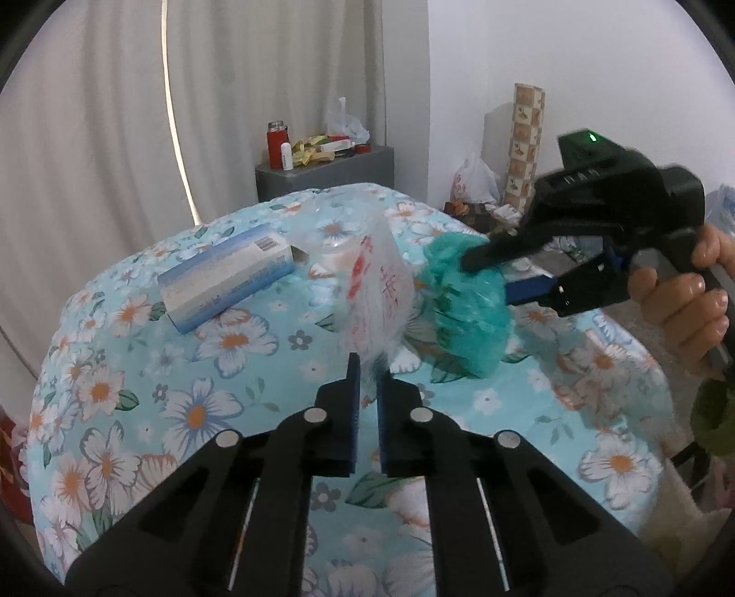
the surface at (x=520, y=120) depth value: 1072 millimetres.
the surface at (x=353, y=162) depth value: 1024 millimetres.
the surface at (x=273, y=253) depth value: 246 millimetres.
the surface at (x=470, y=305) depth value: 156 millimetres.
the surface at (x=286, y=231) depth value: 337 millimetres.
